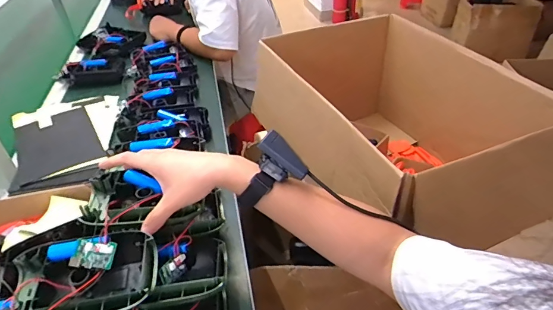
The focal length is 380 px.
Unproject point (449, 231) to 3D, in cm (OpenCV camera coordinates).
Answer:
(28.3, 12.6, 60.1)

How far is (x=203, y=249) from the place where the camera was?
0.567 m

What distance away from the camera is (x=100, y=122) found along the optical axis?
0.895 metres

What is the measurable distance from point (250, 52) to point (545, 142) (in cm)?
91.6

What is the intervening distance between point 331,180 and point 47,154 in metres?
0.579

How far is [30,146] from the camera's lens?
0.825 metres

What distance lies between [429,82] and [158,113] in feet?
2.295

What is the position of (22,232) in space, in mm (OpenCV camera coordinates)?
(-372, 114, 586)

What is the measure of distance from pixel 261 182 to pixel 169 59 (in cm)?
76.4

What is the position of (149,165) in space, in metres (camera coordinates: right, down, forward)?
(-0.162, 0.013, 0.497)

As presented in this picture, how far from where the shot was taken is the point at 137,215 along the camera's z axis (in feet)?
1.711

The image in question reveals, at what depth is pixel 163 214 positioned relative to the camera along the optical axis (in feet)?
1.607

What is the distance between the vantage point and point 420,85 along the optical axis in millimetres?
1031

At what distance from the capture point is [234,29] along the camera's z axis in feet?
3.737

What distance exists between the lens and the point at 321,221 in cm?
46.7

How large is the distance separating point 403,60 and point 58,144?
2.849 ft

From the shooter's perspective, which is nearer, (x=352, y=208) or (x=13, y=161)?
(x=352, y=208)

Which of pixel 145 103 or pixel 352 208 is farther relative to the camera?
pixel 145 103

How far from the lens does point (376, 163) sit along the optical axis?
55.8 centimetres

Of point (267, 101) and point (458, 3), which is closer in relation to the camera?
point (267, 101)

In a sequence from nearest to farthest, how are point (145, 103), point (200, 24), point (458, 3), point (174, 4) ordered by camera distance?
point (145, 103) → point (200, 24) → point (174, 4) → point (458, 3)

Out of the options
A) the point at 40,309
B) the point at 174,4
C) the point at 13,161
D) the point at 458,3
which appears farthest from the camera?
the point at 458,3

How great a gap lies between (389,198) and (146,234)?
334 mm
